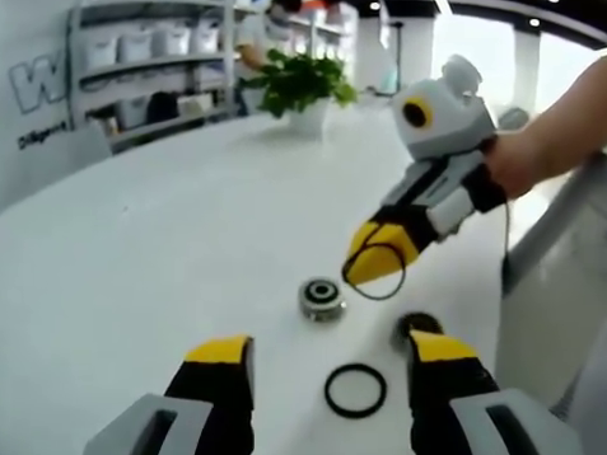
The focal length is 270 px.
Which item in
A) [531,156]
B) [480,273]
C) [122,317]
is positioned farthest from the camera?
[480,273]

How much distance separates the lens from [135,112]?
1783 mm

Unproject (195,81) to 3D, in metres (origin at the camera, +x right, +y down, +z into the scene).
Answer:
(-1.173, -1.506, 2.401)

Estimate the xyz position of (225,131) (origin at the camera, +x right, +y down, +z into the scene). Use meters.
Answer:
(-0.315, -0.378, 1.005)

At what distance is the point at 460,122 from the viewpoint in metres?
0.16

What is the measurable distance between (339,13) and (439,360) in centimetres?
466.3

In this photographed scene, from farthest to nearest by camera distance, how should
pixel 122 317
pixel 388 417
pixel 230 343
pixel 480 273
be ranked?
pixel 480 273 → pixel 122 317 → pixel 388 417 → pixel 230 343

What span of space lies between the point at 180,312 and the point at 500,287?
0.34 metres

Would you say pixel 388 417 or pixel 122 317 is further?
pixel 122 317

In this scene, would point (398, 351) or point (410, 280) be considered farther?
point (410, 280)

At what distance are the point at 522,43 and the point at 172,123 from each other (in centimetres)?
561.5

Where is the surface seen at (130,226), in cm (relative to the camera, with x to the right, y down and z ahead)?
(-28.9, 0.3, 38.6)

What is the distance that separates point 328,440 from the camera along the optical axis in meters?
0.14

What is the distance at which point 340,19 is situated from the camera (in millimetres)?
3280

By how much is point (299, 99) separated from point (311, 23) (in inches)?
118.32

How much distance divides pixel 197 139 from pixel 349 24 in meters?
4.45

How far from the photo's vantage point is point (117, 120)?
1775 mm

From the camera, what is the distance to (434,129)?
18.1 centimetres

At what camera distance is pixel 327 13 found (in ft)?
10.28

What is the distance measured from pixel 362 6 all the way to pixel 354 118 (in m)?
4.67

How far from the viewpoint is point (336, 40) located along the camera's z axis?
3.59m

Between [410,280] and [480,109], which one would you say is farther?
[410,280]

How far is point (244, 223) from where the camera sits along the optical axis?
1.270ft
